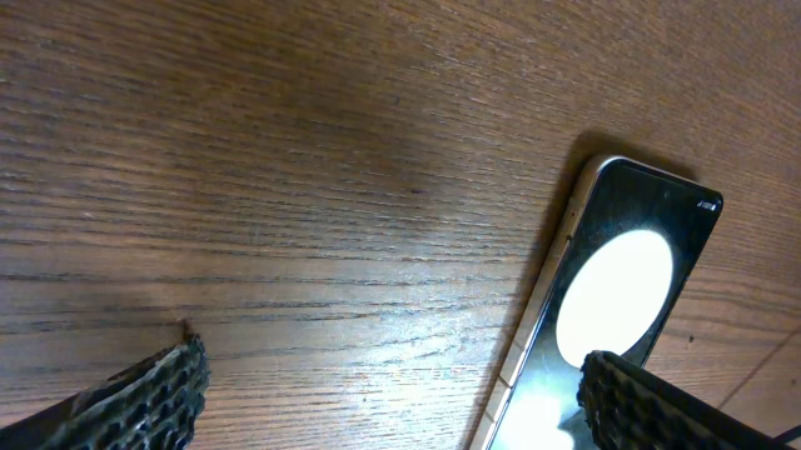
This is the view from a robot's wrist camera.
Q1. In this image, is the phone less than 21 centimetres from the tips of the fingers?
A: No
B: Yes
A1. B: Yes

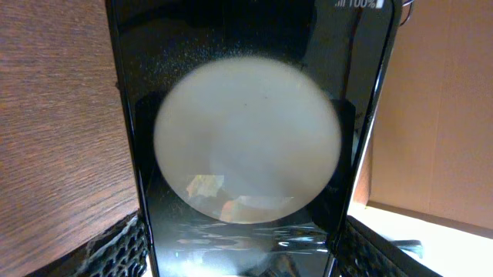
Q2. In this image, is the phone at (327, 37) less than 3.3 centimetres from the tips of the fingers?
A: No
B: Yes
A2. A: No

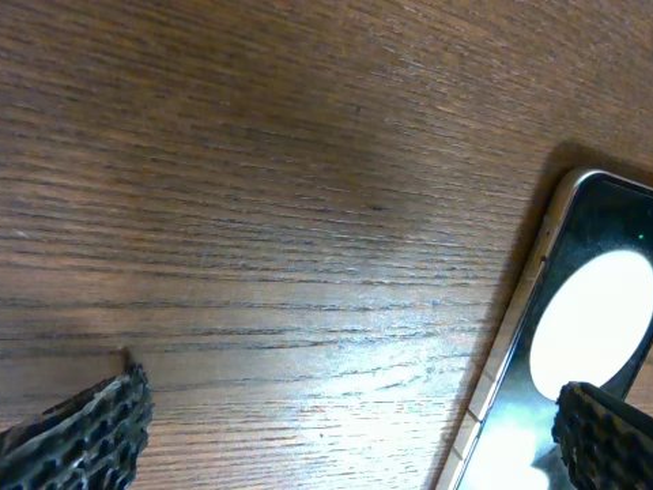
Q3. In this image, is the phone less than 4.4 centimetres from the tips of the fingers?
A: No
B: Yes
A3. A: No

